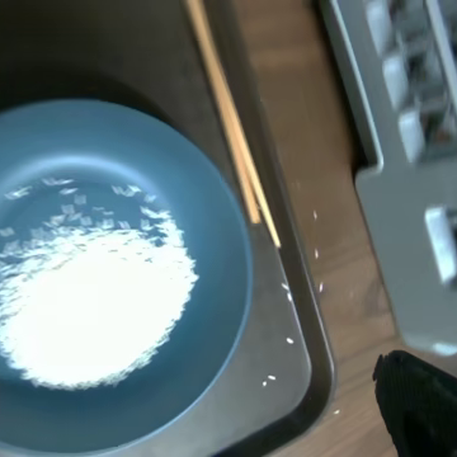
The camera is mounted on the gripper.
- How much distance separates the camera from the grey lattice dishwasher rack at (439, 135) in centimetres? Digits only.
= 27.7
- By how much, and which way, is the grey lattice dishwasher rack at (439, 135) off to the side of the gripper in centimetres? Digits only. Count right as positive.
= +17.5
